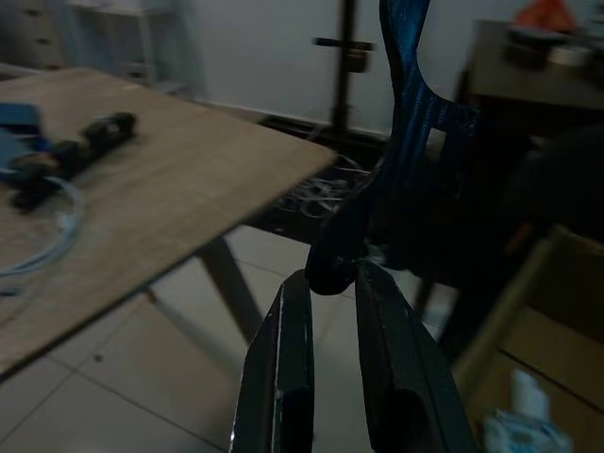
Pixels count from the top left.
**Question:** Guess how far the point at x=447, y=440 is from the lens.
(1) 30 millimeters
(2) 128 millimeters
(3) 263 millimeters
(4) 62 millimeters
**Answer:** 4

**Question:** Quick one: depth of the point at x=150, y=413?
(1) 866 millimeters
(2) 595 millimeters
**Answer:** 1

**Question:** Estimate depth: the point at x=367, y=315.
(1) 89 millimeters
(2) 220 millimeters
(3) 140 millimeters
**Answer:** 1

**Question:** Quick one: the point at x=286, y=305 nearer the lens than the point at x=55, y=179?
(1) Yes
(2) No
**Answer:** 1

